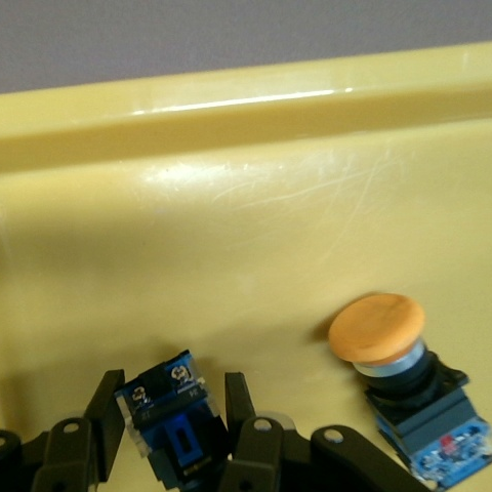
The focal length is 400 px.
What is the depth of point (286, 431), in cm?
12.2
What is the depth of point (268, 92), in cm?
14.1
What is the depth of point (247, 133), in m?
0.157
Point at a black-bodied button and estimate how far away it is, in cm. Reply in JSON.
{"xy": [175, 415], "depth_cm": 13.2}
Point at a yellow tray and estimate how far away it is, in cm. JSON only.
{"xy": [178, 205], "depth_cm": 16.7}
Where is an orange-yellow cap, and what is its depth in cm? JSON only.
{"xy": [393, 356], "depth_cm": 15.0}
